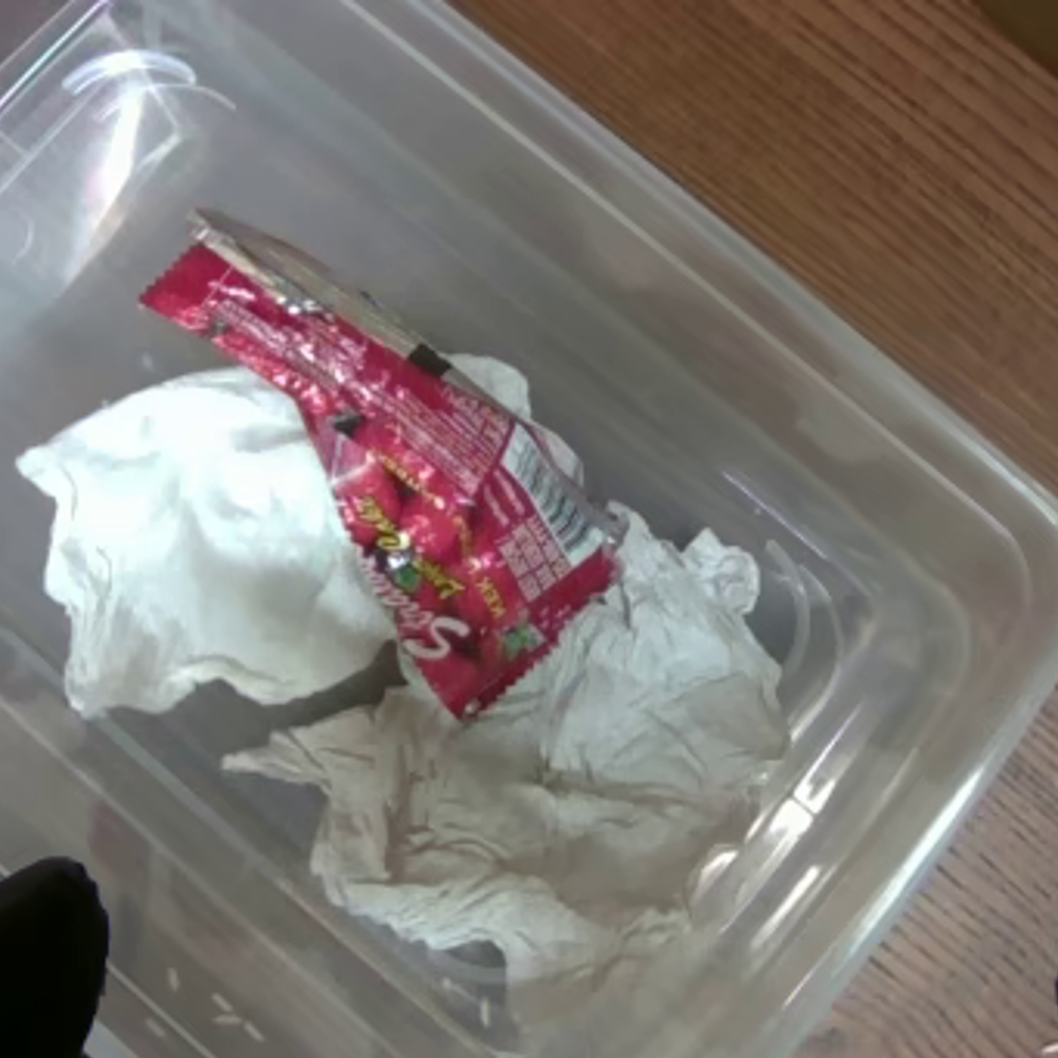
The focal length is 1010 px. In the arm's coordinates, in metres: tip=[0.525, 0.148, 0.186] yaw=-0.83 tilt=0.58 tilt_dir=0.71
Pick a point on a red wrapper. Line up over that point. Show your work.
Red wrapper: pixel (476, 529)
Where the gripper would land: (571, 772)
Offset right in the image ≈ -0.023 m
Offset up in the image ≈ 0.061 m
Image right, in the arm's axes = (cos(yaw), sin(yaw)) = (cos(-0.83), sin(-0.83)) = (0.675, -0.738)
Image up, in the arm's axes = (-sin(yaw), cos(yaw)) = (0.738, 0.675)
Move = offset right × image right + offset up × image up = -0.023 × (0.675, -0.738) + 0.061 × (0.738, 0.675) = (0.029, 0.058) m
New position = tip + move = (0.525, 0.148) + (0.029, 0.058) = (0.554, 0.206) m
Length of the move = √(0.029² + 0.058²) = 0.065 m
Lined up already (within 0.02 m)? 0.065 ≥ 0.02, so no
